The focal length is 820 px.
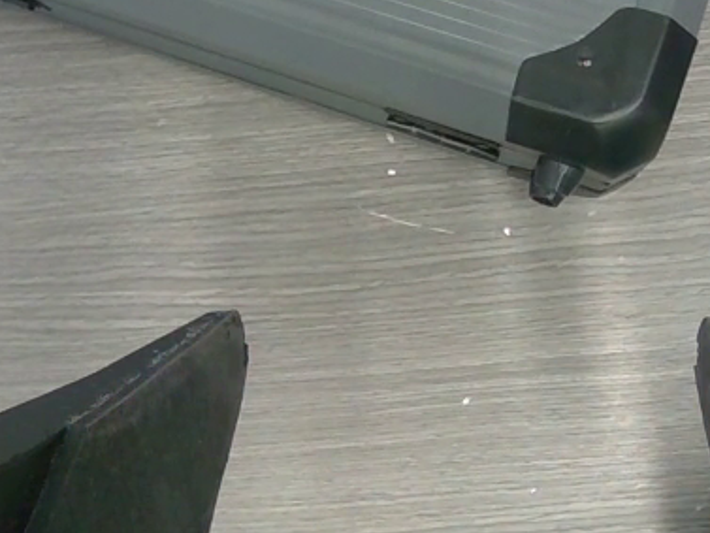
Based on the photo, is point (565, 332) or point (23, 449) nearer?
point (23, 449)

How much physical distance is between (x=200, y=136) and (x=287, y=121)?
0.039 meters

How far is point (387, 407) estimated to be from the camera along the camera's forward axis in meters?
0.348

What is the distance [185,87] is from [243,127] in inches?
1.28

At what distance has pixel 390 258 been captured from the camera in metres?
0.351

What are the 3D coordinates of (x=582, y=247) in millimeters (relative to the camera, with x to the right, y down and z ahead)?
(97, -8, 335)

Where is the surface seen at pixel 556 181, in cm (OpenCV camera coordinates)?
(6.8, -2.9, 26.8)

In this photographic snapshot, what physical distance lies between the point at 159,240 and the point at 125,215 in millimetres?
19

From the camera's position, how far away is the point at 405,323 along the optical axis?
1.144ft

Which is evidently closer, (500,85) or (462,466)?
(500,85)

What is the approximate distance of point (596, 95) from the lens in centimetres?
24.0

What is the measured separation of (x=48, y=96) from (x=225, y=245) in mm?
108

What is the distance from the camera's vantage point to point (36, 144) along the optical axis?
0.387 metres

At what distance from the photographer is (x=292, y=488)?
13.95 inches

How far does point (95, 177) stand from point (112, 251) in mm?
34

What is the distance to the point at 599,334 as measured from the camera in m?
0.332

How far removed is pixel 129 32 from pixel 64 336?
0.449 ft

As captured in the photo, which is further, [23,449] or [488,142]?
[488,142]

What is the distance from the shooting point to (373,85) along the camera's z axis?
26.4 cm

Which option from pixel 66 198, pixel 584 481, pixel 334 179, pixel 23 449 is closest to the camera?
pixel 23 449

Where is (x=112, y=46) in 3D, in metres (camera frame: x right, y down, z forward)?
(-0.107, -0.100, 0.382)

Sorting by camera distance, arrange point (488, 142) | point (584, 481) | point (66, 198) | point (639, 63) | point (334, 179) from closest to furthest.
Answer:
point (639, 63)
point (488, 142)
point (584, 481)
point (334, 179)
point (66, 198)

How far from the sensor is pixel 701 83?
0.328m
